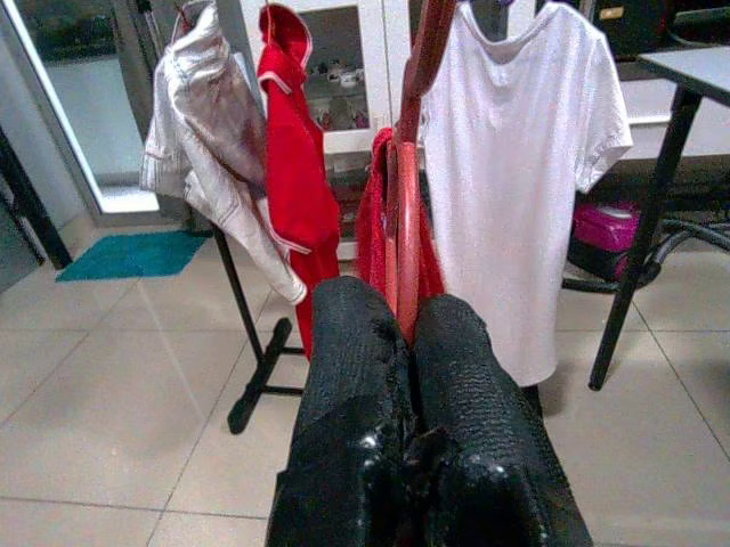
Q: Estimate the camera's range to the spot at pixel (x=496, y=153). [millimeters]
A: 754 mm.
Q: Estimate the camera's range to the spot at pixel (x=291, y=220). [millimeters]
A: 670 mm.
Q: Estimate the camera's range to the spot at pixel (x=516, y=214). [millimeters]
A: 768 mm.
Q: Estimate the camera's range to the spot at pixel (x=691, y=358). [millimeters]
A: 1046 mm.
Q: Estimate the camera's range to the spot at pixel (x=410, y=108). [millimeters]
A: 91 mm.
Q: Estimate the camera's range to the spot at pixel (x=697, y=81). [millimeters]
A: 556 mm.
